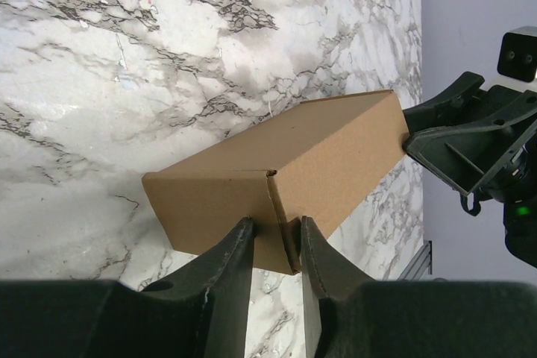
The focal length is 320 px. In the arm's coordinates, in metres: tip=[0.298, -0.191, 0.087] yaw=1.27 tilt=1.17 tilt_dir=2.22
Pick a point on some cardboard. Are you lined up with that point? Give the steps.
Cardboard: pixel (304, 164)
Where the gripper would land if lowered straight down: (167, 211)
Error right in the image ≈ 0.009 m
Error up in the image ≈ 0.027 m
Image right, in the arm's axes = (cos(yaw), sin(yaw)) = (cos(1.27), sin(1.27)) = (0.296, 0.955)
Image up, in the arm's axes = (-sin(yaw), cos(yaw)) = (-0.955, 0.296)
Move = error right × image right + error up × image up = 0.009 × (0.296, 0.955) + 0.027 × (-0.955, 0.296) = (-0.023, 0.017) m
Target = tip + move = (0.298, -0.191) + (-0.023, 0.017) = (0.275, -0.174) m
Length of the move = √((-0.023)² + 0.017²) = 0.029 m
Lined up (within 0.02 m)? 0.029 ≥ 0.02, so no
